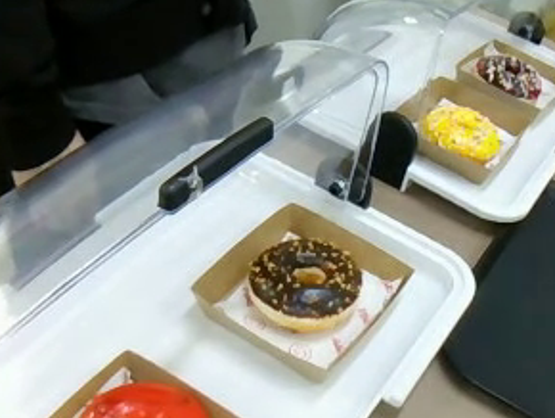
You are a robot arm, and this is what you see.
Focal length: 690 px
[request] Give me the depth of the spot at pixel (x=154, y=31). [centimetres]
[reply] 74.3
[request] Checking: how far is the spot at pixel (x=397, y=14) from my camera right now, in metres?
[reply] 0.640
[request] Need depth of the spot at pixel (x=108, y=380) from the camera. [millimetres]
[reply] 484
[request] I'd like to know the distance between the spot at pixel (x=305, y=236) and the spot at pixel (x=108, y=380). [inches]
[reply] 9.1
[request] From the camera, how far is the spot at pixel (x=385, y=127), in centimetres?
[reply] 66.8
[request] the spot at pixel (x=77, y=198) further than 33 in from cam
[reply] no
